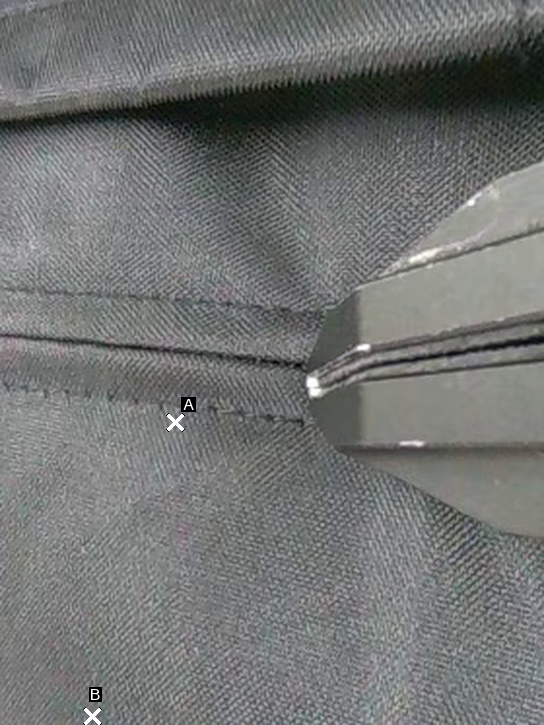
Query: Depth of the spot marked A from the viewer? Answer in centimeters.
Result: Approx. 11.4 centimeters.
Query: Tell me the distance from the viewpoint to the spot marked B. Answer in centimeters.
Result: Approx. 12.6 centimeters.
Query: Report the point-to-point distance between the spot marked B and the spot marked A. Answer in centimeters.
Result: Approx. 5.6 centimeters.
